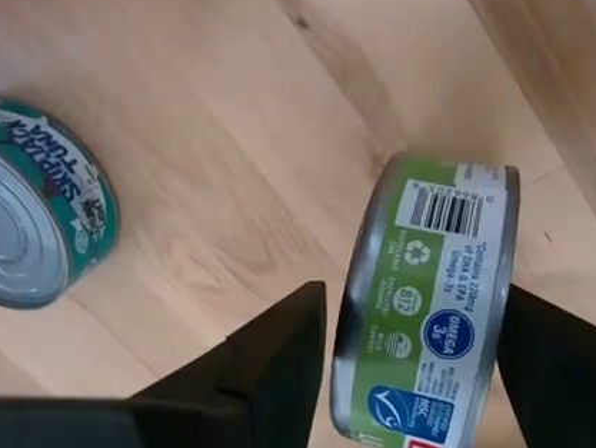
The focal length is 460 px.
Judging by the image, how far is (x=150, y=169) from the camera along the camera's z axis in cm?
20.3

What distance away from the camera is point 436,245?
0.288 ft

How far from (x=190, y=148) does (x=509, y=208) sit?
0.440 feet

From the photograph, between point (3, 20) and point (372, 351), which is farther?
point (3, 20)

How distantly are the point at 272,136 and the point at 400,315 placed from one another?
10.5 centimetres

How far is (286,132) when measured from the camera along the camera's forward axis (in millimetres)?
171

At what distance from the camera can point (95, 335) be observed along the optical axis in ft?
0.921

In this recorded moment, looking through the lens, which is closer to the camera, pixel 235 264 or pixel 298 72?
pixel 298 72

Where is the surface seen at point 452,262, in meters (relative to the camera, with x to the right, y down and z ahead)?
(0.030, 0.007, 0.086)

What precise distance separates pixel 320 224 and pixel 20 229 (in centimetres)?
12.1

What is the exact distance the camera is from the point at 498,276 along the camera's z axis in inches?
3.32

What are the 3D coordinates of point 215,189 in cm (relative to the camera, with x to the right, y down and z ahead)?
(-3.3, -1.4, 19.7)

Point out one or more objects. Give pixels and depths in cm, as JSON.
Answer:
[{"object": "green-labelled tin", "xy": [432, 304], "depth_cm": 8.5}]

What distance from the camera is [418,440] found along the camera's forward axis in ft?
0.297

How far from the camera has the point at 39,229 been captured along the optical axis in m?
0.200

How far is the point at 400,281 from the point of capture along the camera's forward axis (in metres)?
0.088

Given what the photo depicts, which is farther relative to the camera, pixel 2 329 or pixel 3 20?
pixel 2 329

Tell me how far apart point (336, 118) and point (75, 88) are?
0.107m
